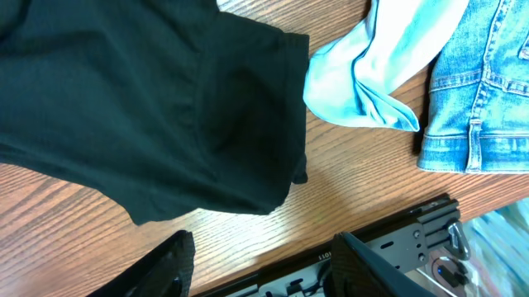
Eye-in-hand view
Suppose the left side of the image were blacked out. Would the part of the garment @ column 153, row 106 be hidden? yes
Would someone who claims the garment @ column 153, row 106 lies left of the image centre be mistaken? no
